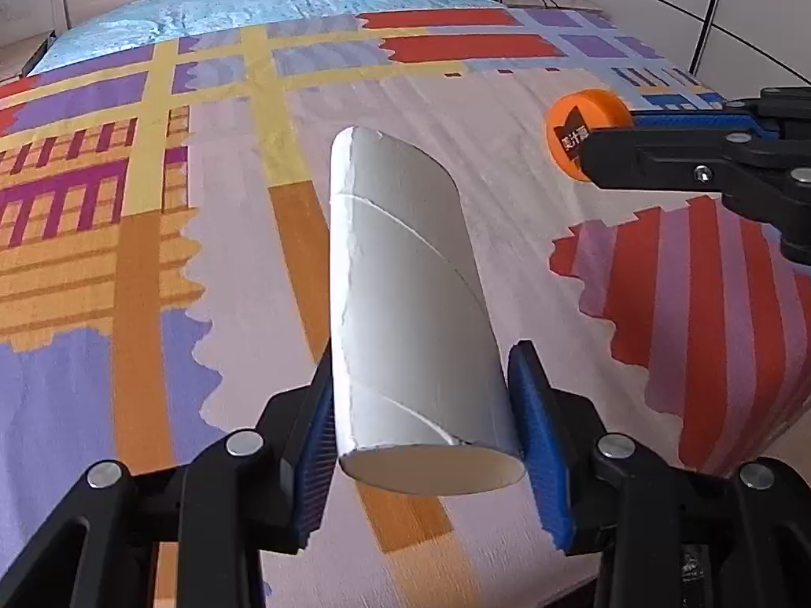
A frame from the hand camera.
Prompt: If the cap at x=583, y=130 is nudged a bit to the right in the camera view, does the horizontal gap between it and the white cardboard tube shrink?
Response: no

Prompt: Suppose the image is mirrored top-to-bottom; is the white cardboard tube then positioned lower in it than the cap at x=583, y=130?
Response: no

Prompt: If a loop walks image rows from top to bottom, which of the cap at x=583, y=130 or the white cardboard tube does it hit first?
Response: the cap

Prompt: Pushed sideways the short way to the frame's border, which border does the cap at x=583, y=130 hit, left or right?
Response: right

